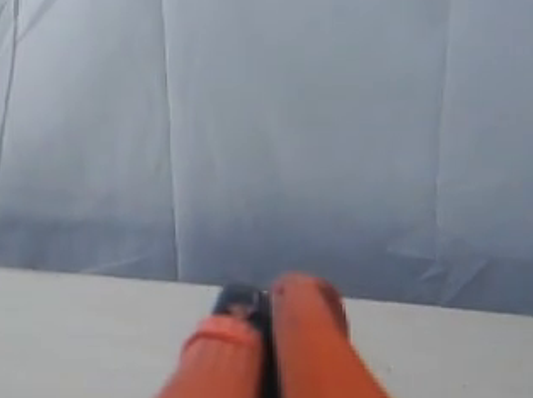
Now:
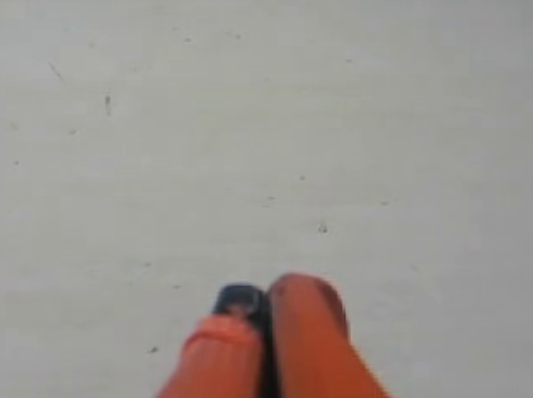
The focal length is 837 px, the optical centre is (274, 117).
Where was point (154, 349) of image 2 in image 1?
out of view
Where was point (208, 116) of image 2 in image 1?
out of view
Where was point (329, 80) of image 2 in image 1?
out of view
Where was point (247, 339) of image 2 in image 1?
on the gripper
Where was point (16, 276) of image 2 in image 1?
out of view
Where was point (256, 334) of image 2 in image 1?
on the gripper
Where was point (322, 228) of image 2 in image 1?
out of view
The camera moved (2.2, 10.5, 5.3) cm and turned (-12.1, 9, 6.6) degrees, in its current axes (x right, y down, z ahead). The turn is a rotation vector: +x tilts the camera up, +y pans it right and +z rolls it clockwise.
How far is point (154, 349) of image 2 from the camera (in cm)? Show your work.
In image 1: out of view, so can't triangulate
Depth ≈ 35.1 cm
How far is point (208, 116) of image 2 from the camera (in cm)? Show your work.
In image 1: out of view, so can't triangulate
Depth ≈ 50.6 cm
